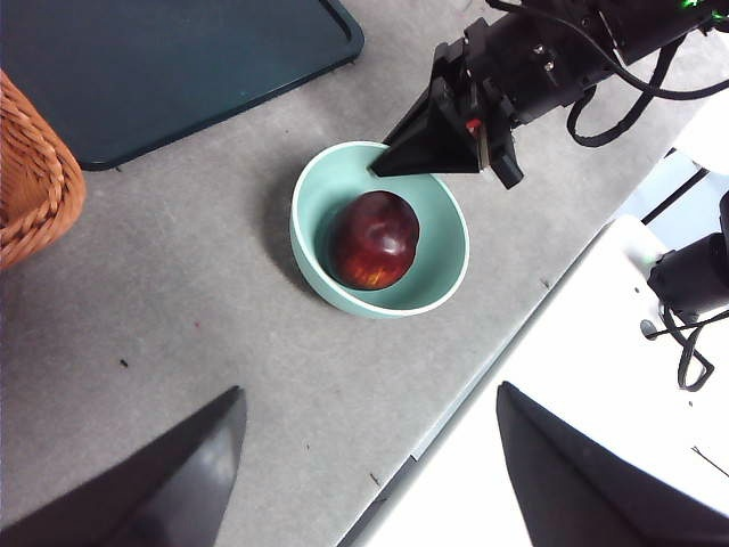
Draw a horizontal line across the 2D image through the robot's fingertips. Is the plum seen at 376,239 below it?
Nope.

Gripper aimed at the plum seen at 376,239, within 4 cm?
Yep.

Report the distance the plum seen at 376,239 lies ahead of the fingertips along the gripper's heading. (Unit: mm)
Approximately 197 mm.

